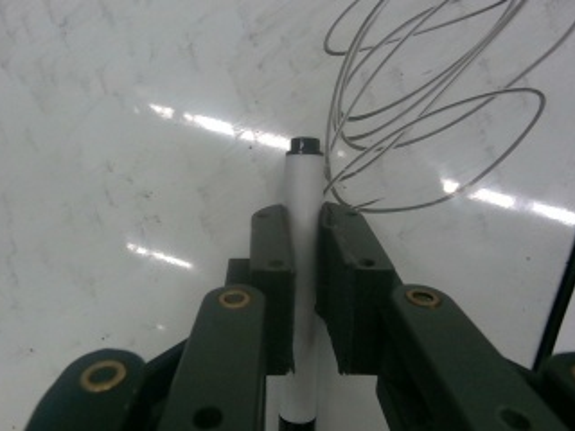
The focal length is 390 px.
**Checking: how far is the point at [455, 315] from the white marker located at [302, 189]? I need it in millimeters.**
40 mm

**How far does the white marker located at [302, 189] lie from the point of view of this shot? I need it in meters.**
0.089 m

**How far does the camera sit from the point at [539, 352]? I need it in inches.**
4.0 in

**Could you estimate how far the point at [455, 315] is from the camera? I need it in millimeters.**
67 mm

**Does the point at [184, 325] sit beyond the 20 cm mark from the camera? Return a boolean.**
false

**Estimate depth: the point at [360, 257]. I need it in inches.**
3.0 in

